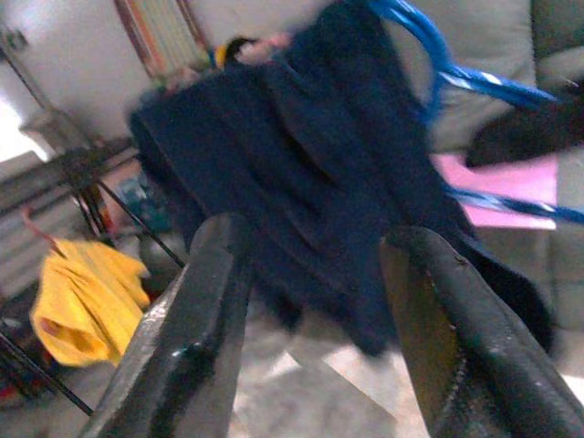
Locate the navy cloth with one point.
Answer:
(310, 210)

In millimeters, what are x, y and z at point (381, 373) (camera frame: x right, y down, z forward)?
(235, 422, 1008)

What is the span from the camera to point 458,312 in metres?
0.063

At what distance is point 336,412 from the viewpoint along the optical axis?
963 millimetres

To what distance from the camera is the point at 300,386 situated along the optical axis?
42.51 inches

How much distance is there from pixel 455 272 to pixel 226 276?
4.4 cm

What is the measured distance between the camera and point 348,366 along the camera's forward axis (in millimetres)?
1072

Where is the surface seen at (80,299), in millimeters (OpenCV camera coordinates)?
(-397, 151, 684)

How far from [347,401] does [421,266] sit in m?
1.023

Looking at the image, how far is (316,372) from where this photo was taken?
110.1 centimetres

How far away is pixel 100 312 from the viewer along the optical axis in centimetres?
70.7

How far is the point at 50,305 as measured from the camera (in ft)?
2.019

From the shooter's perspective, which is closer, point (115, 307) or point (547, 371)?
point (547, 371)

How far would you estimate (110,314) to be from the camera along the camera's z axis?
721mm

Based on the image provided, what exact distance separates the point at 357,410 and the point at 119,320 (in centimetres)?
61.9
